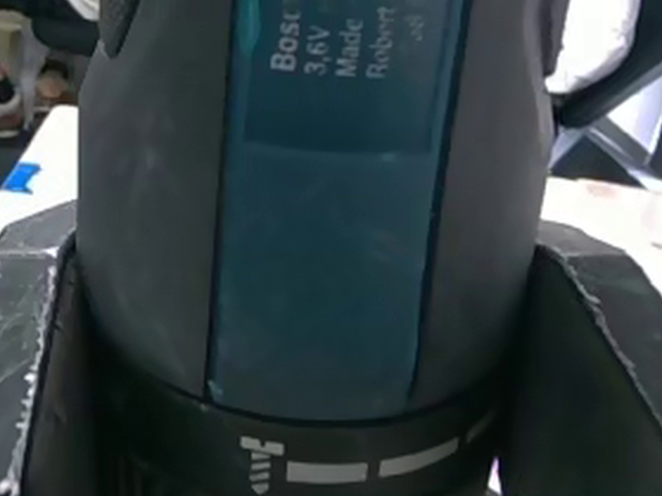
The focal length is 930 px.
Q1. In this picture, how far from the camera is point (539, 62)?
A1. approximately 67 mm

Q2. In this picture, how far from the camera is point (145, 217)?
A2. approximately 68 mm

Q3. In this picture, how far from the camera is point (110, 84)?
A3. approximately 67 mm

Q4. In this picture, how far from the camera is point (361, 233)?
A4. approximately 67 mm

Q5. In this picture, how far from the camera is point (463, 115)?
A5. approximately 65 mm

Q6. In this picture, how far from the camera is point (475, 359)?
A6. approximately 77 mm

